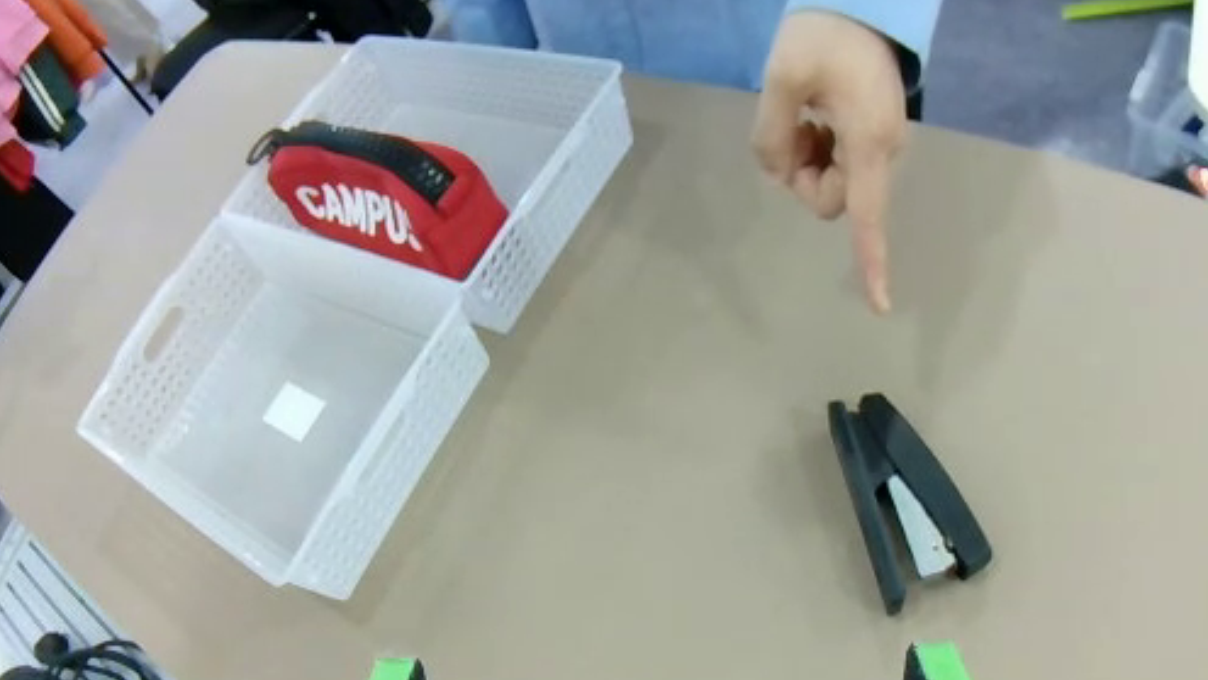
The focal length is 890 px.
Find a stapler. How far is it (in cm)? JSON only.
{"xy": [892, 476], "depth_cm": 46.5}
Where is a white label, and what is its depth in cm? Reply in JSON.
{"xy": [293, 415], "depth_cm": 63.4}
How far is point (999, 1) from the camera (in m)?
1.899
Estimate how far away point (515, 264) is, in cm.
58.7
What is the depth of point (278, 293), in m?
0.700
